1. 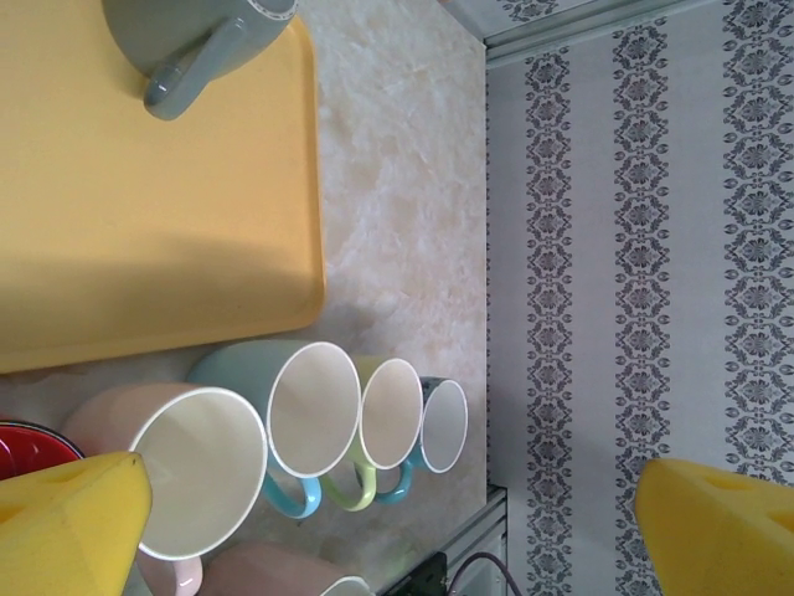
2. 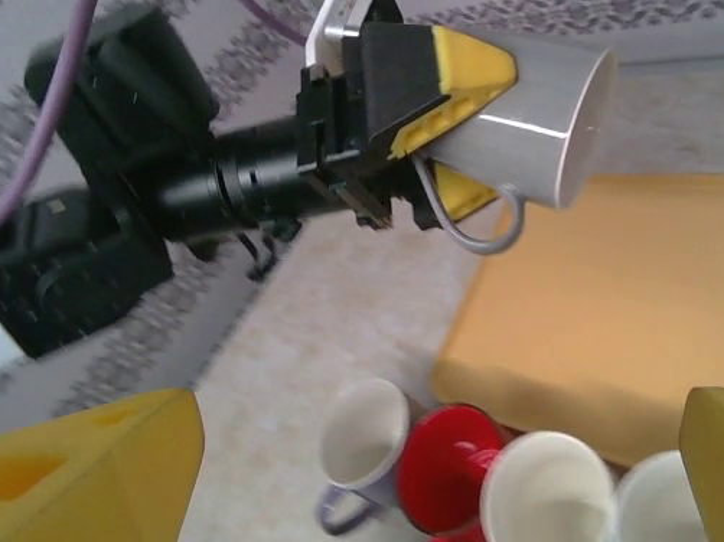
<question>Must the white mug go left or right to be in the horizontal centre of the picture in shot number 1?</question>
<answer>right</answer>
